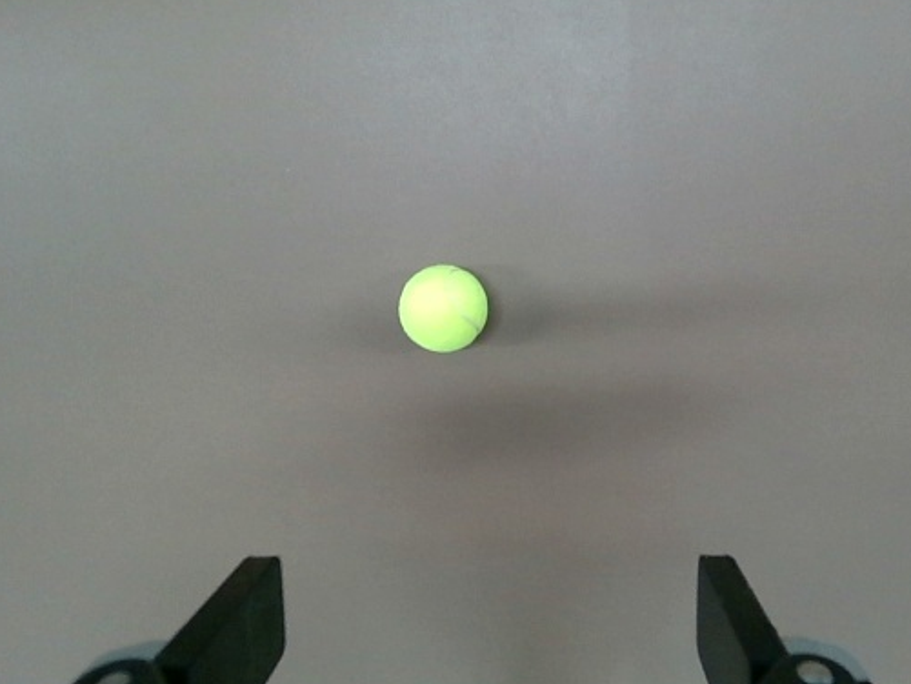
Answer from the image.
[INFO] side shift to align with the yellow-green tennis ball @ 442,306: Left: 0.057 m
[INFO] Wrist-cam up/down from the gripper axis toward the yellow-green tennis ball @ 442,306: Up
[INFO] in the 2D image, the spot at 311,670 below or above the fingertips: Below
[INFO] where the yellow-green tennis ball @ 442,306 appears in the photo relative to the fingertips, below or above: Above
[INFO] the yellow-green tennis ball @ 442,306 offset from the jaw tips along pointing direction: 0.344 m
